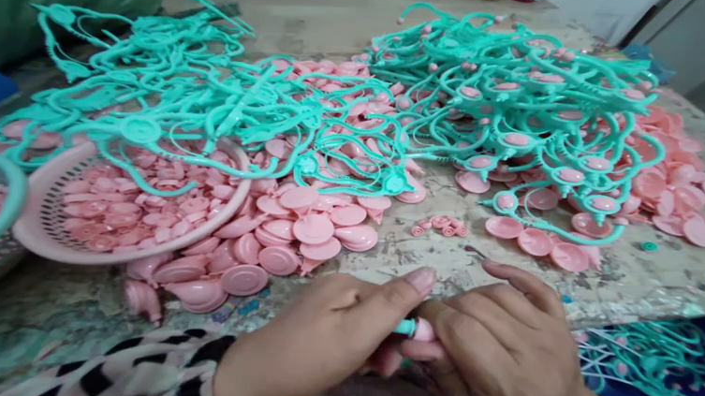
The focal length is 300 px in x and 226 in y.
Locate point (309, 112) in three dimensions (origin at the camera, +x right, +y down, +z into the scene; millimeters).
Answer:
(-57, -153, 395)

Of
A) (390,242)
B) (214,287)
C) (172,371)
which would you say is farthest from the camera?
(390,242)

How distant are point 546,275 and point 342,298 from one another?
1.021ft

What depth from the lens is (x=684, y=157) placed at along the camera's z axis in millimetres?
429

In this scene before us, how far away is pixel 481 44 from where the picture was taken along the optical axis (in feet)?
1.53

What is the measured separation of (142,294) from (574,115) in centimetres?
53.7

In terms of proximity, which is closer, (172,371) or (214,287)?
(172,371)

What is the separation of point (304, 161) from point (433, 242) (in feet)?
0.72

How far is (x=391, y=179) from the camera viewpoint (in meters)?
0.40

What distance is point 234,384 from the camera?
14.5cm

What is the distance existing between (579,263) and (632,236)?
119 millimetres

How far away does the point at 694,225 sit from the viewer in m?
0.39

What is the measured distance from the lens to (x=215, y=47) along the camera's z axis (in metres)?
0.66

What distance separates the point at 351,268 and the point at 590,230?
32.3 cm

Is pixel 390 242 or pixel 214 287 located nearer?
pixel 214 287

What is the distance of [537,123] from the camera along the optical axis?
371mm

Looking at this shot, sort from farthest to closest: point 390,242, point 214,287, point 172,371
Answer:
point 390,242
point 214,287
point 172,371

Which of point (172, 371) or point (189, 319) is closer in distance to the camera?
point (172, 371)

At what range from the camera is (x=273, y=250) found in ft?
1.10

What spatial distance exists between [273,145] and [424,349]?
1.193ft

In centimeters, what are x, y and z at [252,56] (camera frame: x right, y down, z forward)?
(-21.4, -40.8, 62.6)

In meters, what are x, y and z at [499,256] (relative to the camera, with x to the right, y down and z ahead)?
(0.185, 0.096, 0.367)

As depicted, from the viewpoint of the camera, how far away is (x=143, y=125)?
0.29 m
